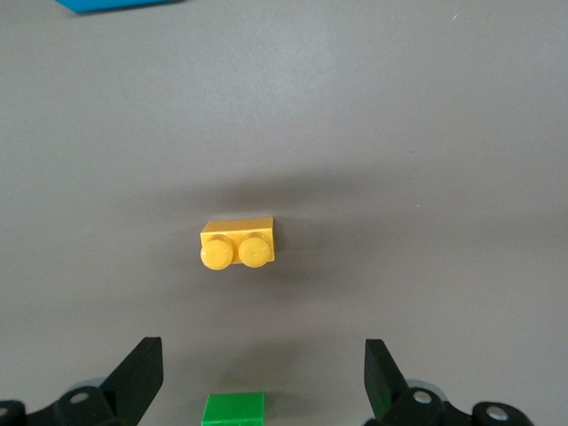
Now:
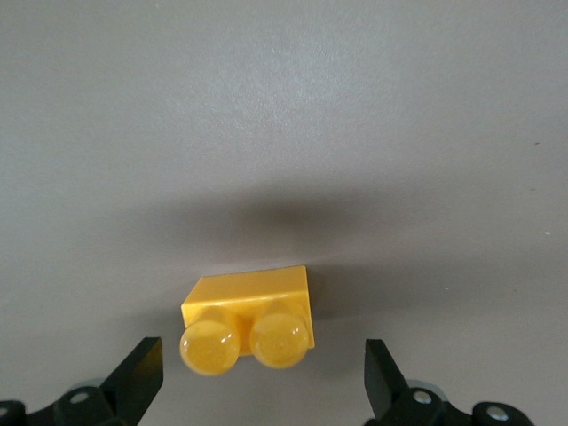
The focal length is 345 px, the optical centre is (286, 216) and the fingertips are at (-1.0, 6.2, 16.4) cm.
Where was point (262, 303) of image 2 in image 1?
[245, 234]
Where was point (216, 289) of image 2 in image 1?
[219, 226]
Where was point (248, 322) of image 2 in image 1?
[238, 244]
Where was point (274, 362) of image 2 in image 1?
[252, 264]
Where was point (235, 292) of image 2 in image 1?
[230, 228]
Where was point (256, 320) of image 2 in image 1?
[241, 242]
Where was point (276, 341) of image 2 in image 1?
[253, 253]
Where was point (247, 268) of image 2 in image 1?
[237, 217]
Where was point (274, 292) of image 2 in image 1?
[253, 229]
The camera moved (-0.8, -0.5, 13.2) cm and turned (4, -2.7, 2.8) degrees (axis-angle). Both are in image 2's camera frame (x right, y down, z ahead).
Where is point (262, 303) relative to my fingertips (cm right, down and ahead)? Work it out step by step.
Match in image 1: (245, 234)
Lens distortion: small
With the camera's turn undone = (245, 234) rotated by (-4, 2.7, -2.8) degrees = (263, 260)
Disparity in y = 260 − 303 = -43 px
Pixels from centre = 260 − 216 = 44 px
Depth = (focal length × move down − pixels from centre × move ahead) / disparity = (345 × (-0.5) − 44 × 13.2) / (-43) = (-172.5 − 580.8) / (-43) = -753.3 / (-43) = 17.5 cm
Right of the camera = (x − centre x) × depth / focal length = (262 − 286) × 17.5 / 345 = -1.2 cm
Down from the camera = (y − centre y) × depth / focal length = (303 − 216) × 17.5 / 345 = 4.4 cm
From the fingertips = (right, down, depth) − fingertips = (-1.2, 4.4, 17.5) − (-1.0, 6.2, 16.4) = (-0.2, -1.8, 1.1) cm
Between the fingers? maybe
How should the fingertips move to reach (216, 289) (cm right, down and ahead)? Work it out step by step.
Match in image 1: (219, 226)
Lens distortion: small
With the camera's turn undone = (219, 226) rotated by (-4, 2.7, -2.8) degrees = (237, 253)
Disparity in y = 253 − 289 = -36 px
Pixels from centre = 253 − 216 = 37 px
Depth = (focal length × move down − pixels from centre × move ahead) / disparity = (345 × (-0.5) − 37 × 13.2) / (-36) = (-172.5 − 488.4) / (-36) = -660.9 / (-36) = 18.4 cm
Right of the camera = (x − centre x) × depth / focal length = (216 − 286) × 18.4 / 345 = -3.7 cm
Down from the camera = (y − centre y) × depth / focal length = (289 − 216) × 18.4 / 345 = 3.9 cm
From the fingertips = (right, down, depth) − fingertips = (-3.7, 3.9, 18.4) − (-1.0, 6.2, 16.4) = (-2.7, -2.3, 2.0) cm
Between the fingers? no
